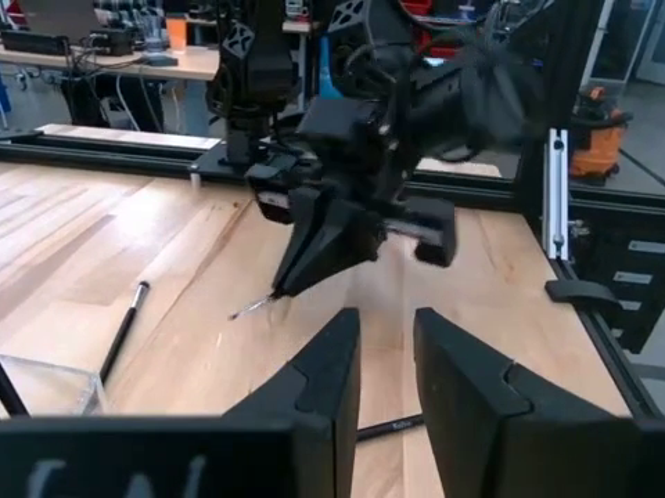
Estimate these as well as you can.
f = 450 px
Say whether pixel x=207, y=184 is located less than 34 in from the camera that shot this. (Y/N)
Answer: Y
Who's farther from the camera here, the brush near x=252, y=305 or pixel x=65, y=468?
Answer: the brush near x=252, y=305
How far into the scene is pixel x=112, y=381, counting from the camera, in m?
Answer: approximately 0.291 m
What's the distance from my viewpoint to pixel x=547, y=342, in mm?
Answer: approximately 344 mm
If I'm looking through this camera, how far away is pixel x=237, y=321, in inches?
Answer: approximately 13.7 in
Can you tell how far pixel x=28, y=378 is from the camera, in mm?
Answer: approximately 290 mm
